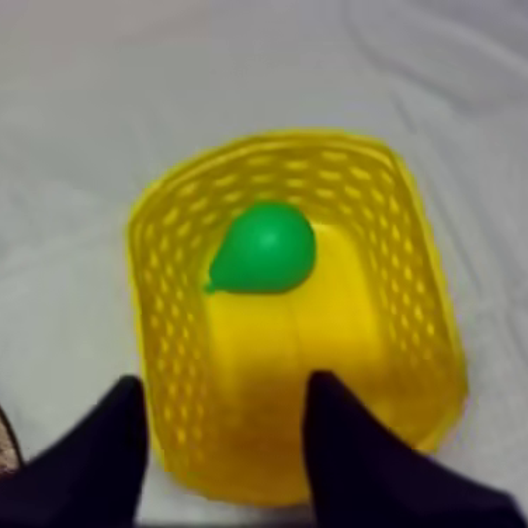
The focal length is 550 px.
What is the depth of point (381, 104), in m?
0.450
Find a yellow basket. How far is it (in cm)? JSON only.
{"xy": [361, 325], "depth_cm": 39.3}
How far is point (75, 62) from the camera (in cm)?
50.1
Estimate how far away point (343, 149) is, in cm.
34.0
